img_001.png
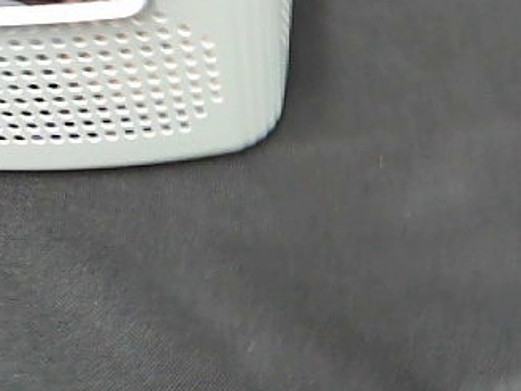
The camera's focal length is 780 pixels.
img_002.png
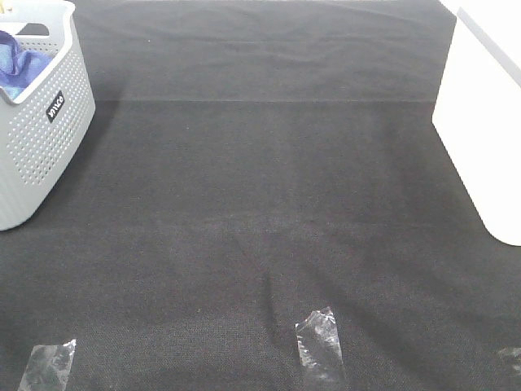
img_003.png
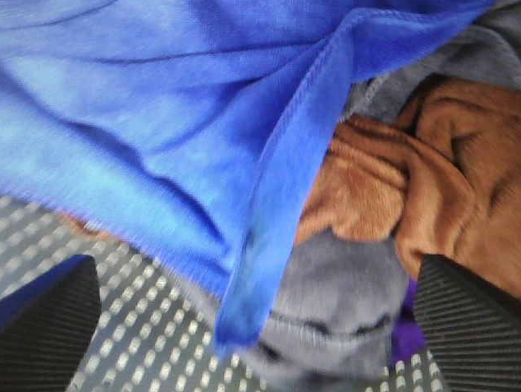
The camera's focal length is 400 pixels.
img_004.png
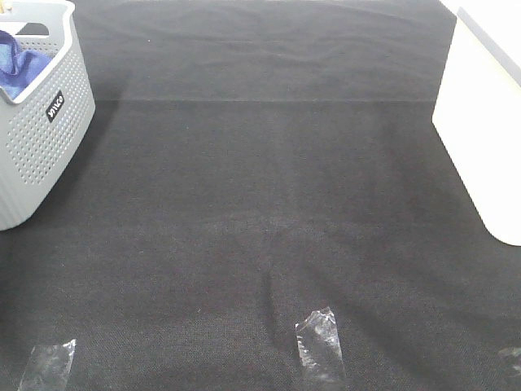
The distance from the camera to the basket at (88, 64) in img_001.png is 397 millimeters.
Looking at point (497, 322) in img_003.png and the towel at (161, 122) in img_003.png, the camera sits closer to point (497, 322) in img_003.png.
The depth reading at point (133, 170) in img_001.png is 473 millimeters.
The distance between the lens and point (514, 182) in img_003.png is 173 millimeters.
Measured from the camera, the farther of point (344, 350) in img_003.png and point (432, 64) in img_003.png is point (344, 350) in img_003.png.
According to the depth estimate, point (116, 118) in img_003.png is 179 millimeters from the camera.
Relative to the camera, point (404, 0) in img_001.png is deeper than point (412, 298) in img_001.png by 149 millimeters.
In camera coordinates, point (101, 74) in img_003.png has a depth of 174 millimeters.
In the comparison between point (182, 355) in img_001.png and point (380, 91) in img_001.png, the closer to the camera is point (182, 355) in img_001.png.
